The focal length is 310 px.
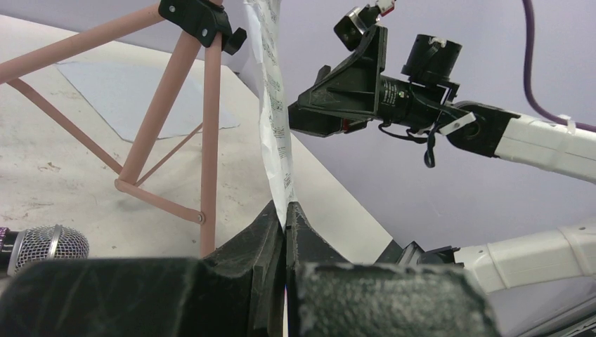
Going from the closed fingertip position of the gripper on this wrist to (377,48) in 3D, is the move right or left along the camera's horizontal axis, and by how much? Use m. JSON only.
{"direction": "right", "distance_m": 0.089}

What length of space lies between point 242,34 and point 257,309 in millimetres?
256

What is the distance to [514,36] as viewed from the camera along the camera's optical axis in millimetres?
619

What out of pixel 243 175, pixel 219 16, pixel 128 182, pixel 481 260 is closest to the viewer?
pixel 219 16

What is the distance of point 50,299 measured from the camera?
0.031 metres

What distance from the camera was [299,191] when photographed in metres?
0.647

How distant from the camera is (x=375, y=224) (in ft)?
2.450

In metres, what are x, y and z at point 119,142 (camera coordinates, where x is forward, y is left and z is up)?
(0.446, 0.260, 0.043)

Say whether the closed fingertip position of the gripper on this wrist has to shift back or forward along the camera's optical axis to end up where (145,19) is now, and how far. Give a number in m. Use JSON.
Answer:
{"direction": "forward", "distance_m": 0.089}

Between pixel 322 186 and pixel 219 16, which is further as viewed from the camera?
pixel 322 186

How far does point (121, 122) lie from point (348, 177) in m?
0.569

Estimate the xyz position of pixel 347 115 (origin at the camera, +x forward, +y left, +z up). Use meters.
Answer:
(0.319, -0.054, 0.059)

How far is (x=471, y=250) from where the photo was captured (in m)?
0.440

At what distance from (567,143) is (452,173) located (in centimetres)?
38.0

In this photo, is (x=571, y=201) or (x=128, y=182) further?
(x=571, y=201)

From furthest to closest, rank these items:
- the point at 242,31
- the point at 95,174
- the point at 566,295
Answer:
1. the point at 566,295
2. the point at 95,174
3. the point at 242,31

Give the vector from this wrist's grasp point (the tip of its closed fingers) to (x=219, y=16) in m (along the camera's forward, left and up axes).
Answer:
(0.092, 0.056, 0.142)

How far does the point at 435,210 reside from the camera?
29.31 inches

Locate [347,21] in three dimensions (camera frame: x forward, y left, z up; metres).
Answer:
(0.385, -0.065, 0.192)

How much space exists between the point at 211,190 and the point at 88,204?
0.189 meters

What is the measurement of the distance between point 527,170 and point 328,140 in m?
0.467

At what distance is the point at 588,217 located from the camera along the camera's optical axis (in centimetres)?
59.8

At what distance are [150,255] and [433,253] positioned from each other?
410 mm

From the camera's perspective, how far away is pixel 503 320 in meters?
0.696

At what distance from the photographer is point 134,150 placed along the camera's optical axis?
0.314 m

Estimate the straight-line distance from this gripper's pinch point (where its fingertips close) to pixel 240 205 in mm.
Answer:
366

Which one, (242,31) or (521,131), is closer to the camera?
(242,31)
